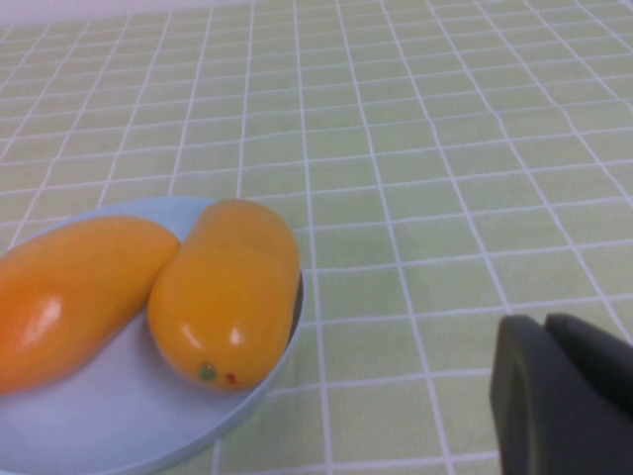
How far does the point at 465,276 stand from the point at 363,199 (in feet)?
0.345

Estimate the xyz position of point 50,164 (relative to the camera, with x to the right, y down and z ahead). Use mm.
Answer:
(-223, -73, 512)

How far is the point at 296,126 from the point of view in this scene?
0.528m

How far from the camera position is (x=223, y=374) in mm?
267

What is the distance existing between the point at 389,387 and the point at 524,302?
96 millimetres

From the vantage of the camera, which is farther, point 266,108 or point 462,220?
point 266,108

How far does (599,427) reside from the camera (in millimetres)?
71

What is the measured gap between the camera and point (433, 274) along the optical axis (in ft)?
1.168

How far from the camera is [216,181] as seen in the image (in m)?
0.465

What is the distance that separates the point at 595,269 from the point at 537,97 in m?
0.234

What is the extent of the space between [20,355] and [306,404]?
0.133 metres

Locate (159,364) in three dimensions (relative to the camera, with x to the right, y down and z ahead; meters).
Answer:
(-0.081, 0.060, 0.315)

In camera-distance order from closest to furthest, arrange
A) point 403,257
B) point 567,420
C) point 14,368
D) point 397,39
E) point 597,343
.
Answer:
point 567,420, point 597,343, point 14,368, point 403,257, point 397,39

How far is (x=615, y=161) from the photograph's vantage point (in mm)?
435

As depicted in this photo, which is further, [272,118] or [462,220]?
[272,118]

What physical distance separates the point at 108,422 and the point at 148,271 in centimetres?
7.6

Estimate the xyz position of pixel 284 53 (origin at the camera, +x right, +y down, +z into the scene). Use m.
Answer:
(-0.034, -0.219, 0.671)

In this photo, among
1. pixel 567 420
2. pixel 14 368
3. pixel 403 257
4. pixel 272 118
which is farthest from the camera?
pixel 272 118

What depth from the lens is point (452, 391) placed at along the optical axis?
0.946ft

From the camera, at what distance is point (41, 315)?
281mm

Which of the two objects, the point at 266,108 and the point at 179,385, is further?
the point at 266,108

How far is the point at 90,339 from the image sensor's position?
0.970ft
